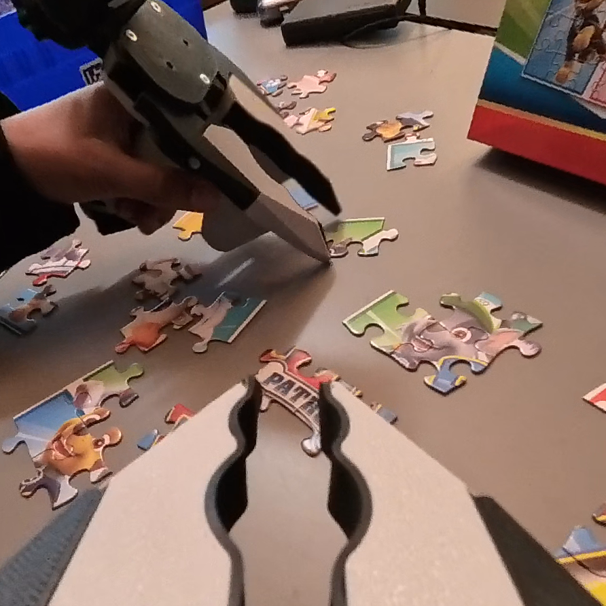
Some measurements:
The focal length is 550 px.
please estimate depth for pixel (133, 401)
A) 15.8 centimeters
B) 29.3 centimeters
B
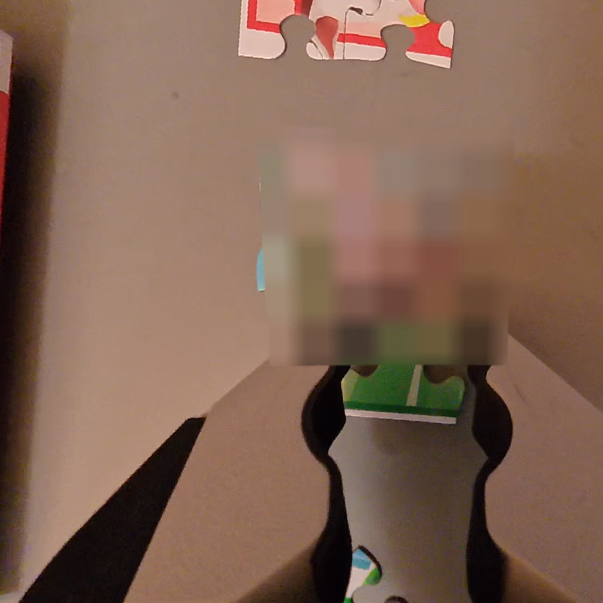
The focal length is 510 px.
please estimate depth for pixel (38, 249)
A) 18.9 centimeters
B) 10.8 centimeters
A
